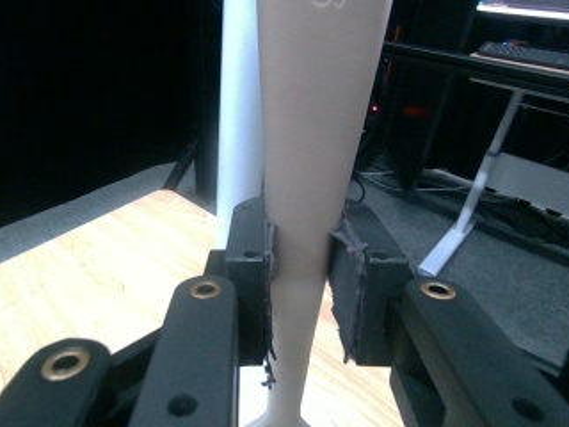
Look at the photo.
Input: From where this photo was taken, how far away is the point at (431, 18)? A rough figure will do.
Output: 138 cm
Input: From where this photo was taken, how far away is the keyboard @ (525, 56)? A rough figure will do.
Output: 112 cm
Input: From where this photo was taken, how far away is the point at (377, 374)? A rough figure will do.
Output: 42 cm
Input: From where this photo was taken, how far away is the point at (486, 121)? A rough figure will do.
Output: 182 cm
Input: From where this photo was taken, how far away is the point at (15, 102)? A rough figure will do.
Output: 117 cm
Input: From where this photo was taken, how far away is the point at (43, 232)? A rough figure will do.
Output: 138 cm
